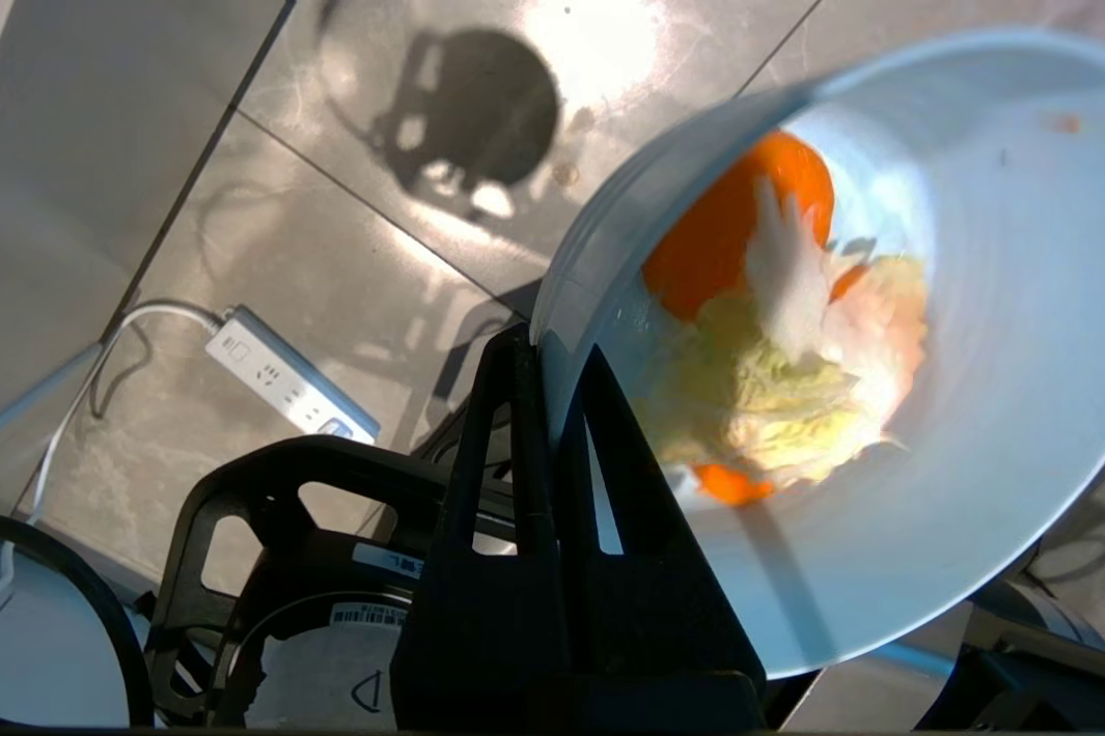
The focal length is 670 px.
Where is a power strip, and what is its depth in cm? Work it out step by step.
Pixel: (248, 348)
Edge pixels: (275, 407), (312, 365)
Apparent span = sqrt((312 - 275)^2 + (407 - 365)^2) = 56 px
Physical span ≈ 6.3 cm
Distance from the camera = focal length * physical span / apparent span = 670 * 6.3 / 56 = 75.4 cm
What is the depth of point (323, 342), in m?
0.752
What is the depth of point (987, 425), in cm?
19.0
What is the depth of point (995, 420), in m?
0.188
